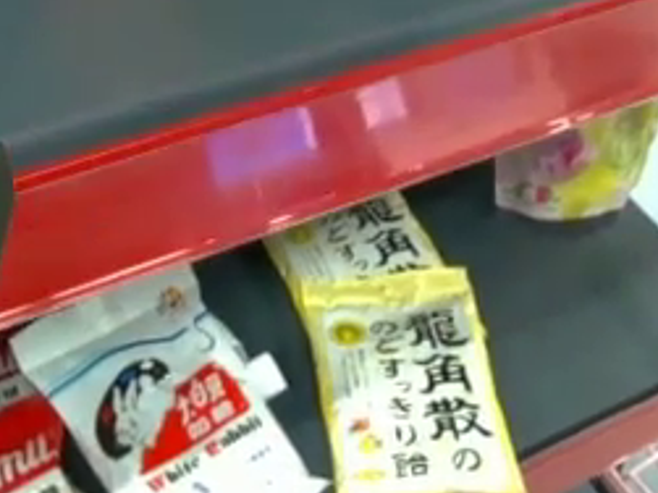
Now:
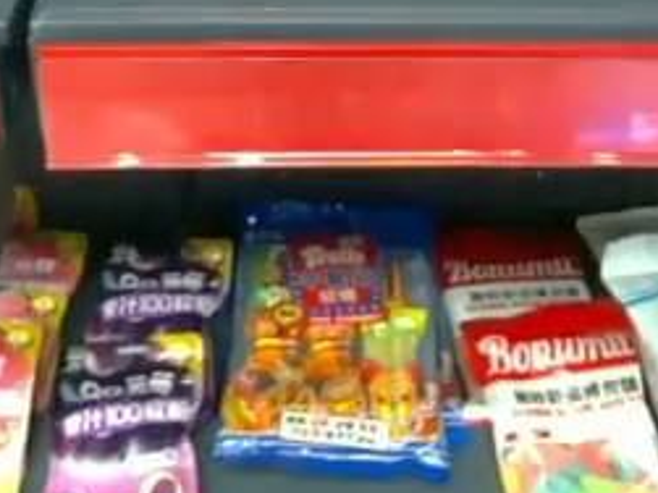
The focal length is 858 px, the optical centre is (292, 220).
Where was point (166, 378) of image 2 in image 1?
out of view
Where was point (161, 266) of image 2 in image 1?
out of view
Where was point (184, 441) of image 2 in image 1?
out of view
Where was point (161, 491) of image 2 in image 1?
out of view
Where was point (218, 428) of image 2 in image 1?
out of view
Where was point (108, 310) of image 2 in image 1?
out of view
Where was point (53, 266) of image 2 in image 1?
out of view
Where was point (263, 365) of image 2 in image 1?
out of view
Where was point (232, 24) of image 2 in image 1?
out of view
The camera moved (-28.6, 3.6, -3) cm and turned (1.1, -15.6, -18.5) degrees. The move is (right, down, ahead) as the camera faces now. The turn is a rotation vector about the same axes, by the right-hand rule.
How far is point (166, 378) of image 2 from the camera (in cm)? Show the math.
Match in image 1: out of view, so can't triangulate
Estimated depth: about 62.9 cm
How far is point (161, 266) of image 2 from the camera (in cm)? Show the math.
Match in image 1: out of view, so can't triangulate
Estimated depth: about 69.3 cm
